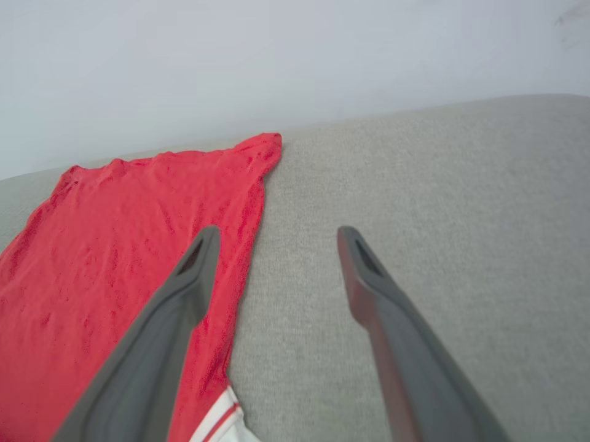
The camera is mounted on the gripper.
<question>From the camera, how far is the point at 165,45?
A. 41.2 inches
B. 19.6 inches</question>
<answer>B</answer>
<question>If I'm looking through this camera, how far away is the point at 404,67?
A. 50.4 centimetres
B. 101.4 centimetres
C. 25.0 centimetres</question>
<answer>A</answer>
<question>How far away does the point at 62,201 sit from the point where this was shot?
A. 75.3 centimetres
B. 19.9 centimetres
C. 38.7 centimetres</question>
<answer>C</answer>
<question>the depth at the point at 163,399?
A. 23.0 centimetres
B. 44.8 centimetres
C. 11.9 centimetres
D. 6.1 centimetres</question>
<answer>D</answer>
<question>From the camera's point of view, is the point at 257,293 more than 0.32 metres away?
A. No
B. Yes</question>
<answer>A</answer>
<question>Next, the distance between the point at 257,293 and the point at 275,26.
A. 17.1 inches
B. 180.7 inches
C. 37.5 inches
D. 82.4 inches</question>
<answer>A</answer>
